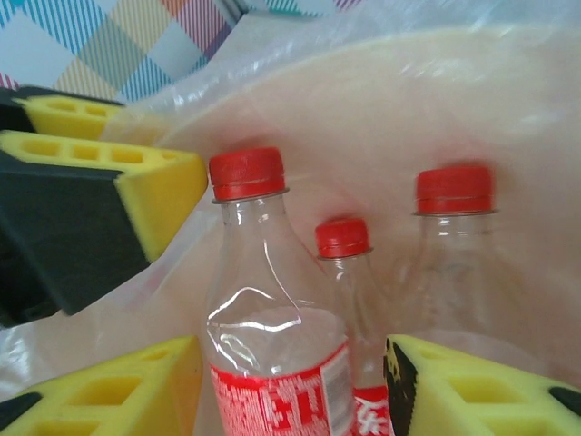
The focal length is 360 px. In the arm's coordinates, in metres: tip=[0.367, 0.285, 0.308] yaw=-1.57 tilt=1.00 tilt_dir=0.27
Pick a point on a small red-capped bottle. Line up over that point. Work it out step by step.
Small red-capped bottle: at (343, 245)
Spot straight below the gripper: (342, 369)
Gap right in the picture ~ -0.003 m
Gap up in the picture ~ 0.063 m
Picture right, in the arm's axes = (cos(yaw), sin(yaw)) = (cos(-1.57), sin(-1.57)) = (0.001, -1.000)
Picture up, in the arm's axes = (-sin(yaw), cos(yaw)) = (1.000, 0.001)
Move = gap right * picture right + gap up * picture up = -0.003 * (0.001, -1.000) + 0.063 * (1.000, 0.001) = (0.063, 0.003) m
Goal = tip + move = (0.367, 0.285) + (0.063, 0.003) = (0.430, 0.288) m
Length of the move = sqrt(0.063**2 + 0.003**2) = 0.063 m
Lined up before moving (within 0.02 m)? 0.063 >= 0.02, so no
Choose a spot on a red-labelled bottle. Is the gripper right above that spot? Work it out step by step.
Red-labelled bottle: at (275, 338)
Spot straight below the gripper: (342, 369)
Gap right in the picture ~ -0.019 m
Gap up in the picture ~ 0.010 m
Picture right, in the arm's axes = (cos(yaw), sin(yaw)) = (cos(-1.57), sin(-1.57)) = (0.001, -1.000)
Picture up, in the arm's axes = (-sin(yaw), cos(yaw)) = (1.000, 0.001)
Move = gap right * picture right + gap up * picture up = -0.019 * (0.001, -1.000) + 0.010 * (1.000, 0.001) = (0.010, 0.019) m
Goal = tip + move = (0.367, 0.285) + (0.010, 0.019) = (0.377, 0.304) m
Length of the move = sqrt(0.010**2 + 0.019**2) = 0.021 m
Lined up (within 0.02 m)? 0.021 >= 0.02, so no
